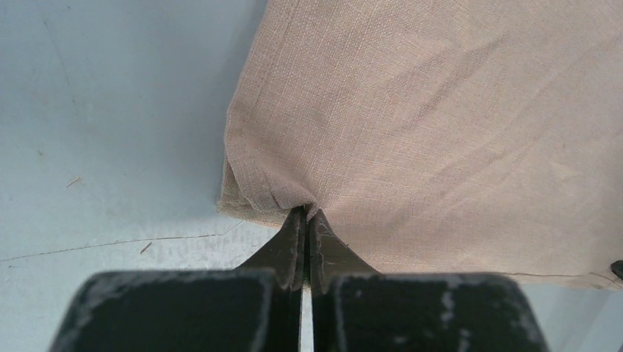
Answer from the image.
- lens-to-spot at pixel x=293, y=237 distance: 10 cm
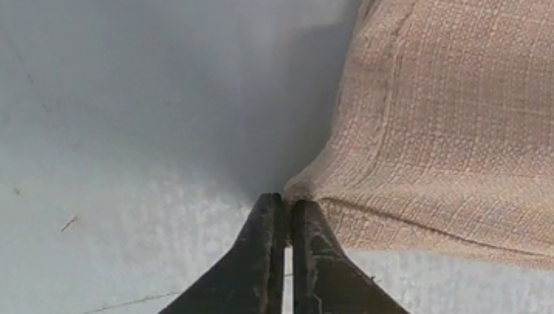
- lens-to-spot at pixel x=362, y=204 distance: 16 cm
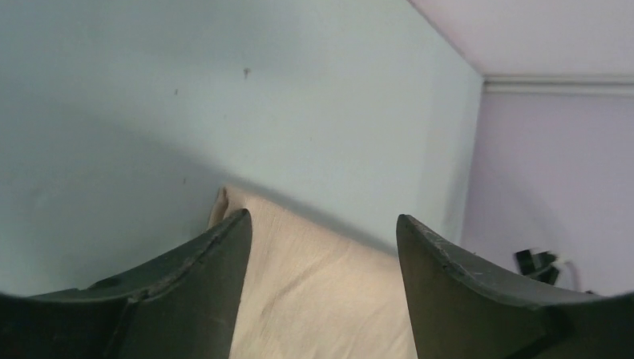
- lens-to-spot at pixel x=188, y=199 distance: 13 cm
